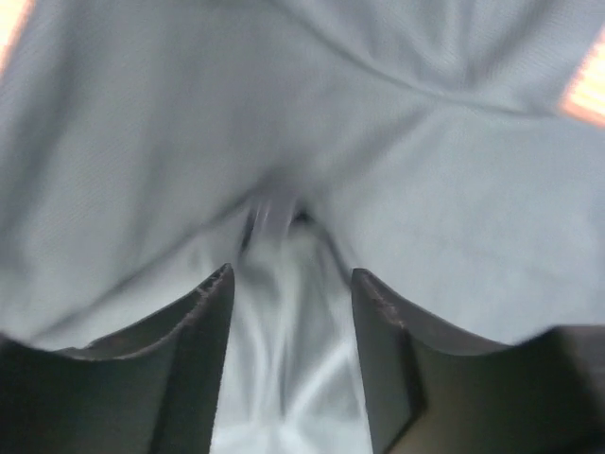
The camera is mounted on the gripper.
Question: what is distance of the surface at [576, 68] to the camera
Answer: Approx. 17.4 centimeters.

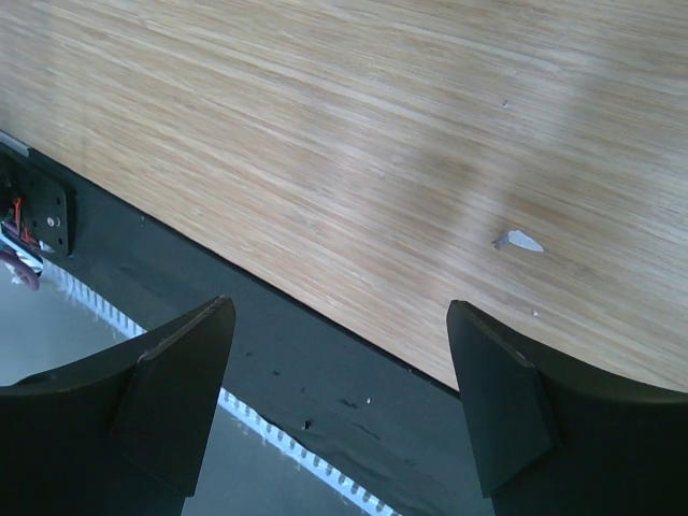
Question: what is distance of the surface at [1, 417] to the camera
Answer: Approx. 5.1 centimeters.

